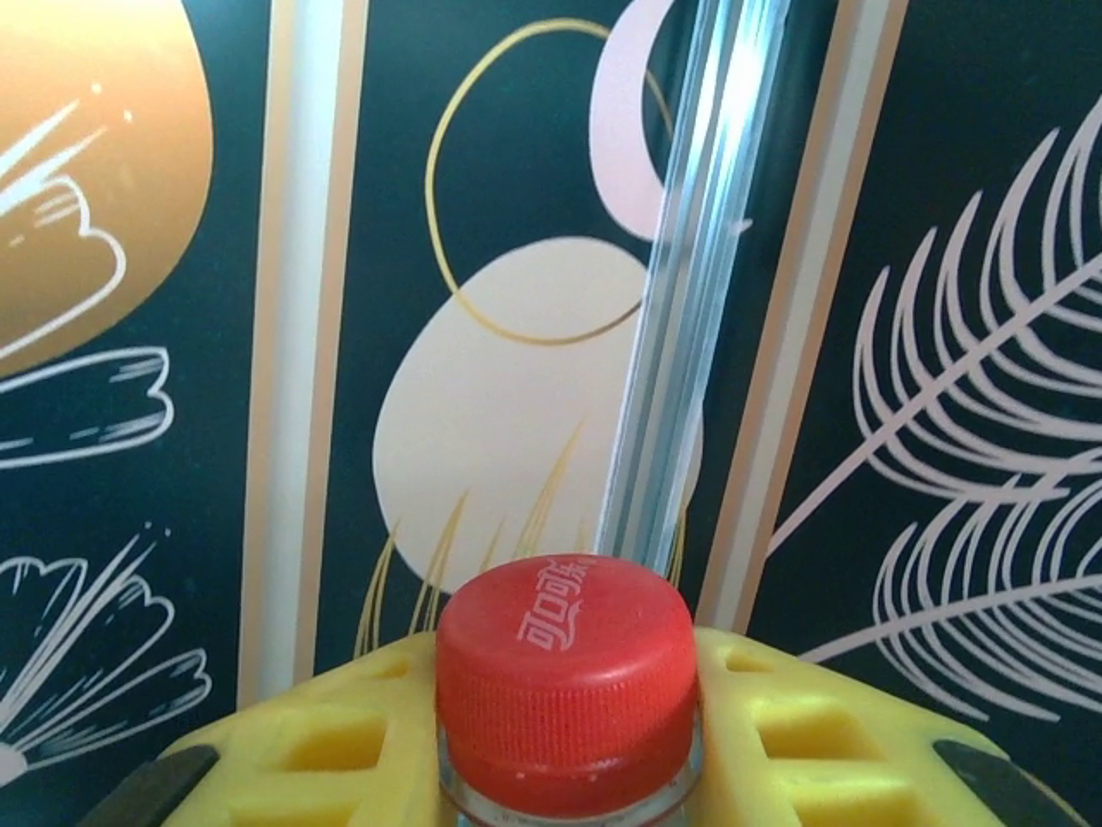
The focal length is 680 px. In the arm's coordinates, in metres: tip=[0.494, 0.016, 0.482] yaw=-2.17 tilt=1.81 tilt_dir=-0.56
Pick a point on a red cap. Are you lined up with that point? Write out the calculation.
Red cap: pixel (569, 650)
Spot straight below the gripper: (565, 671)
Offset right in the picture ≈ -0.002 m
Offset up in the picture ≈ -0.013 m (measured in the arm's xy plane; from this camera angle, the point appears above the landing spot)
Picture right, in the arm's axes = (cos(yaw), sin(yaw)) = (cos(-2.17), sin(-2.17)) = (-0.564, -0.826)
Picture up, in the arm's axes = (-sin(yaw), cos(yaw)) = (0.826, -0.564)
Move = offset right * picture right + offset up * picture up = -0.002 * (-0.564, -0.826) + (-0.013) * (0.826, -0.564) = (-0.010, 0.009) m
Target = tip + move = (0.494, 0.016) + (-0.010, 0.009) = (0.484, 0.025) m
Length of the move = sqrt((-0.010)^2 + 0.009^2) = 0.013 m
Lined up (within 0.02 m)? 0.013 < 0.02, so yes
